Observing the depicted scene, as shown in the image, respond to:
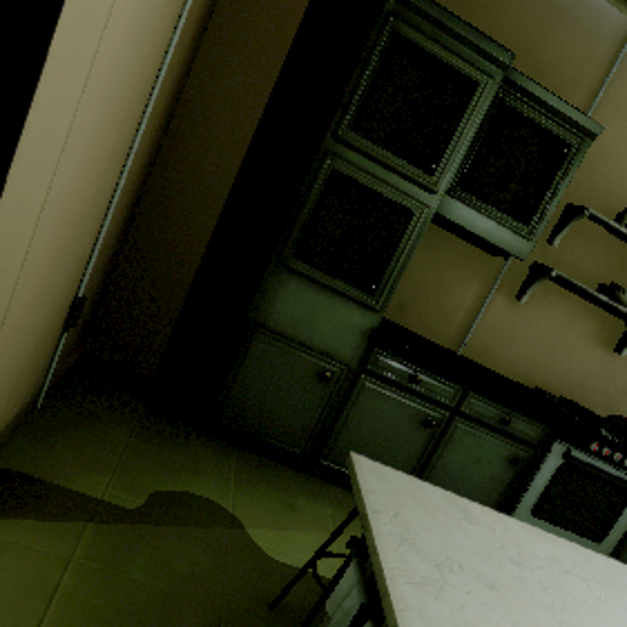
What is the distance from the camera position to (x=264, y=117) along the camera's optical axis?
12.7ft

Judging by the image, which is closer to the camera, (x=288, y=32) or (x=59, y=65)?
(x=59, y=65)

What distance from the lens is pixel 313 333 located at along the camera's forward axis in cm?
359

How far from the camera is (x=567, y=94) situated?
12.9ft

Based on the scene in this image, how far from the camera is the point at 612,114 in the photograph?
395 centimetres

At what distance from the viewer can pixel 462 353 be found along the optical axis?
13.7 ft

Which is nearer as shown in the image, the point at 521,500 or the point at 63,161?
the point at 63,161

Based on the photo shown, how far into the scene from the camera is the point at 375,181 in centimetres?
344

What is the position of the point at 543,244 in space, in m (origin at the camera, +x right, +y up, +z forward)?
(1.32, 0.37, 4.07)

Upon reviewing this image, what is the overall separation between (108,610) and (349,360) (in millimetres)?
1852

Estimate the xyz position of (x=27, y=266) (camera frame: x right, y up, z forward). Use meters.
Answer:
(-0.77, 0.10, 2.12)

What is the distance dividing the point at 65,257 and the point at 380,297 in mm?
1509

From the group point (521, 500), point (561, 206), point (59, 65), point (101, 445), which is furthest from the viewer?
point (561, 206)

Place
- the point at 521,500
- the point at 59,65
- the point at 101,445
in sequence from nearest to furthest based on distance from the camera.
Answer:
the point at 59,65 < the point at 101,445 < the point at 521,500

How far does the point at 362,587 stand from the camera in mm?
1421

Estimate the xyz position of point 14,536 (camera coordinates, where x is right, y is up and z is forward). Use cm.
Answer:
(-92, -71, 226)

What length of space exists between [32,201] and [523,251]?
8.27 feet

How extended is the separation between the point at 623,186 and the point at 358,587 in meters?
3.34

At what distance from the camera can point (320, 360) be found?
3.61 m

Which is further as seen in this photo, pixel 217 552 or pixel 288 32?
pixel 288 32

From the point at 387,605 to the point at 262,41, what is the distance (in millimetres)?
3173

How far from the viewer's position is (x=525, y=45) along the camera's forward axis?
12.7 feet

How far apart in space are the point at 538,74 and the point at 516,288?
111cm
